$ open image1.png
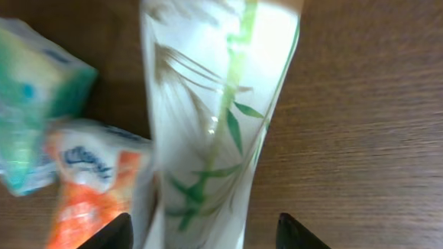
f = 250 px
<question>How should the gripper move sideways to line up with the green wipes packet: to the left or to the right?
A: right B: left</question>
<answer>B: left</answer>
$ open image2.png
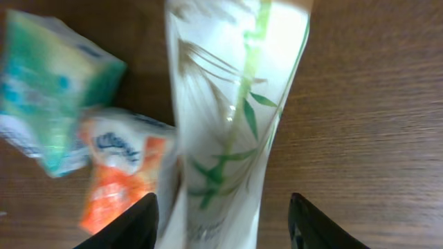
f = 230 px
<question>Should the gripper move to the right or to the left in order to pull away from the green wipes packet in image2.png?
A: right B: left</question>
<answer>A: right</answer>
